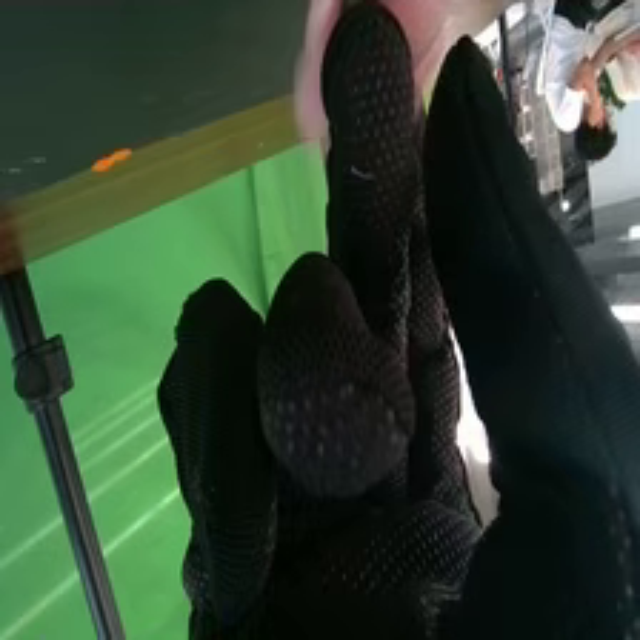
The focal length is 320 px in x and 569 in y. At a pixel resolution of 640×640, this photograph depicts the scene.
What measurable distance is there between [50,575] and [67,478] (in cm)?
94.3

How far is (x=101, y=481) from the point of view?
97.6 cm

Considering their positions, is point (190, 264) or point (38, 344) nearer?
point (38, 344)

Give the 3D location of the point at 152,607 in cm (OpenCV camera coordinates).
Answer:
(-55.3, 53.0, 103.9)

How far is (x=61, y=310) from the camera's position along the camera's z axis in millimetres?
927

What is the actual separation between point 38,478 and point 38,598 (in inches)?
8.07

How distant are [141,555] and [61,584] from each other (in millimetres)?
220

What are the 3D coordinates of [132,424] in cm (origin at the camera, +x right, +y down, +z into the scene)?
(-60.3, 19.0, 101.6)

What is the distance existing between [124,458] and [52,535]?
0.224 m

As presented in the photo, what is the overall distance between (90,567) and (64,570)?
3.018 feet

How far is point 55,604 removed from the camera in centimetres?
96.9

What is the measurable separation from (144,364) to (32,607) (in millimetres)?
491

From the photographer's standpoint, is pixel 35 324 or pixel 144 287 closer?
pixel 35 324

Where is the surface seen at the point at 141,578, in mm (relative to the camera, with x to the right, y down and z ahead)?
(-581, 470, 1024)

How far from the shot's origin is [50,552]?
954mm

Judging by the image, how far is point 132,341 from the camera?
1014 mm

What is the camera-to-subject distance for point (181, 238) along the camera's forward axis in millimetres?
1070

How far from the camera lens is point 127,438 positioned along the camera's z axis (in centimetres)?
100.9

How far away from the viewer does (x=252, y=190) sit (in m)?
1.169

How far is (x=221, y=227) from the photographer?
1.123 metres

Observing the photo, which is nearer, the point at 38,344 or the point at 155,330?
the point at 38,344
